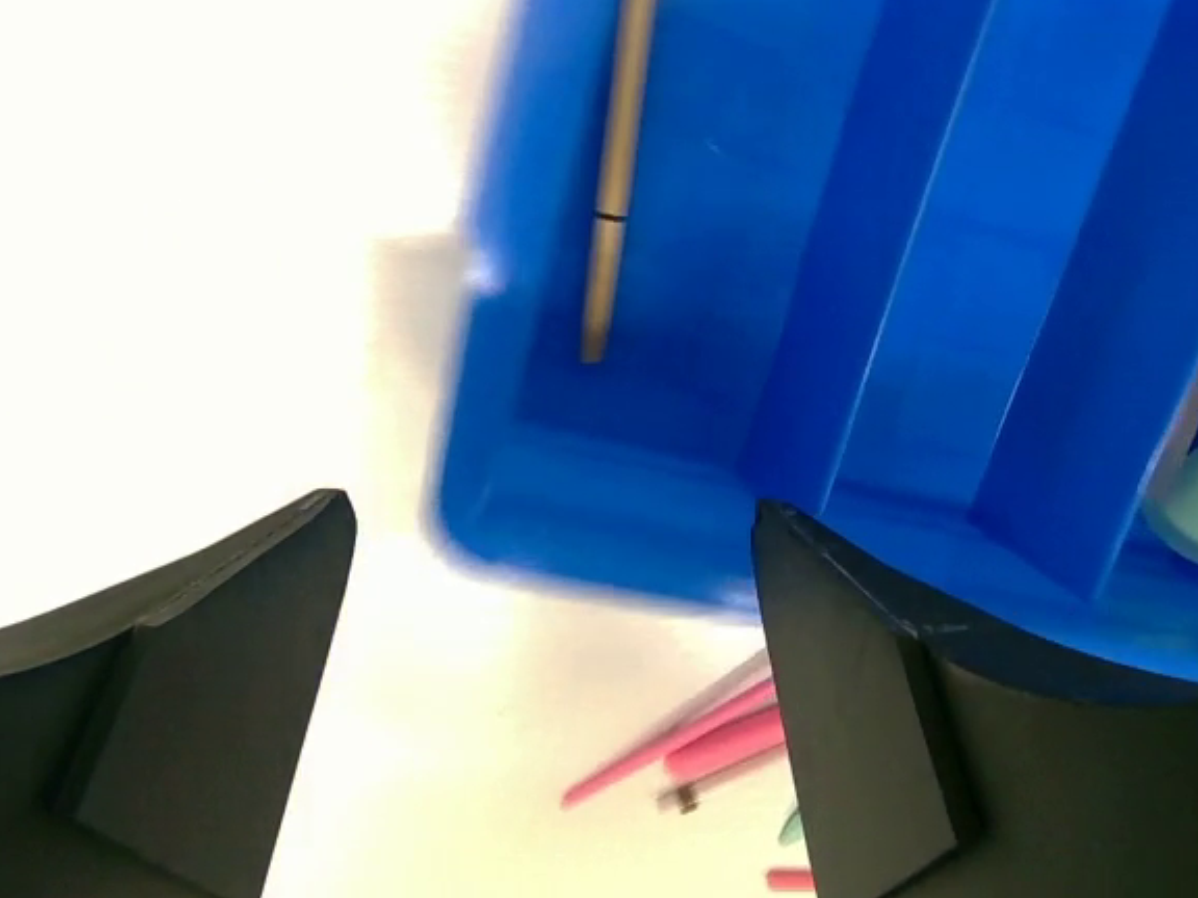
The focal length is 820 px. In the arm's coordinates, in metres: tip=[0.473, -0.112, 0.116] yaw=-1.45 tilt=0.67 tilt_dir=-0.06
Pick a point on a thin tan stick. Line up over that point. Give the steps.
Thin tan stick: at (618, 148)
Where the gripper would land: (524, 436)
Gap right in the image ≈ 0.027 m
Gap up in the image ≈ 0.073 m
Image right, in the arm's axes = (cos(yaw), sin(yaw)) = (cos(-1.45), sin(-1.45)) = (0.121, -0.993)
Image up, in the arm's axes = (-sin(yaw), cos(yaw)) = (0.993, 0.121)
Move = gap right × image right + gap up × image up = 0.027 × (0.121, -0.993) + 0.073 × (0.993, 0.121) = (0.076, -0.018) m
New position = tip + move = (0.473, -0.112) + (0.076, -0.018) = (0.549, -0.130) m
Distance to move = √(0.076² + (-0.018)²) = 0.078 m
Lined up before moving (within 0.02 m)? 0.078 ≥ 0.02, so no
